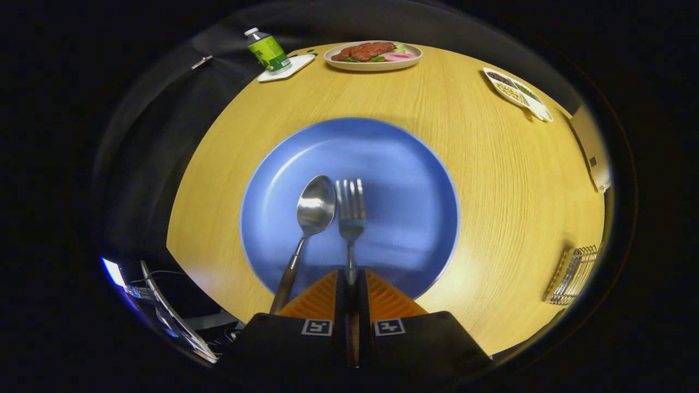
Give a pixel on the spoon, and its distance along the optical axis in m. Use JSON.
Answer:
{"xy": [314, 210], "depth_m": 0.172}

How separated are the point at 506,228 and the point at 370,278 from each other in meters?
0.155

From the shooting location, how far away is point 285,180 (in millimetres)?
189

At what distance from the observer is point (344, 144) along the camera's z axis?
187 millimetres

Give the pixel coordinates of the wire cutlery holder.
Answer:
(573, 275)

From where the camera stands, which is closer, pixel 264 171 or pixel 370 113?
pixel 264 171

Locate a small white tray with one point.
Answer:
(299, 64)

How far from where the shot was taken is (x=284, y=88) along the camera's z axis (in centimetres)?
27.7

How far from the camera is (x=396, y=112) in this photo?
204 mm

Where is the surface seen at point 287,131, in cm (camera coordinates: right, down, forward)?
(-9.7, -12.1, 23.0)

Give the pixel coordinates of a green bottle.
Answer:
(267, 51)

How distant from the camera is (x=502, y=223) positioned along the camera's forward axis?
14.1 centimetres

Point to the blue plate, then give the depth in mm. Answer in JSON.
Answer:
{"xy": [393, 163], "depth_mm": 173}

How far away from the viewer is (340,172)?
18.3 centimetres

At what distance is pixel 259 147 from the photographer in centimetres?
23.2

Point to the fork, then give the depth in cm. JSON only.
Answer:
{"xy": [350, 210], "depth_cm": 17.0}

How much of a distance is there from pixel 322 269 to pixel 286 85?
15.61 inches

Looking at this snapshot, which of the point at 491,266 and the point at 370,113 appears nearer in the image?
the point at 491,266

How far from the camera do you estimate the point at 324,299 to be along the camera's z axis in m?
0.094

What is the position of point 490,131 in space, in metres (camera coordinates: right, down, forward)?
(0.183, -0.112, 0.169)

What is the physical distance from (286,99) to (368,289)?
0.352 meters

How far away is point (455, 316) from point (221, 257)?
309mm

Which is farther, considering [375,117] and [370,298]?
[375,117]
